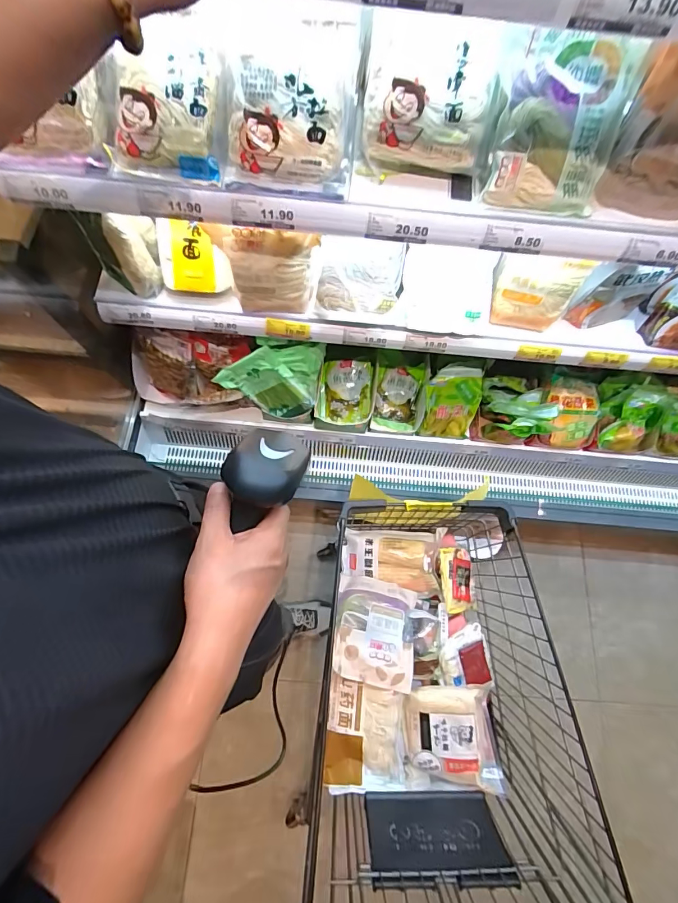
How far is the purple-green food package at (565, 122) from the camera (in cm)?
53.2
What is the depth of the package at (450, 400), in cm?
103.8
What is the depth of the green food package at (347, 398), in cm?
105.3
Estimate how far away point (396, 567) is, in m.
0.867
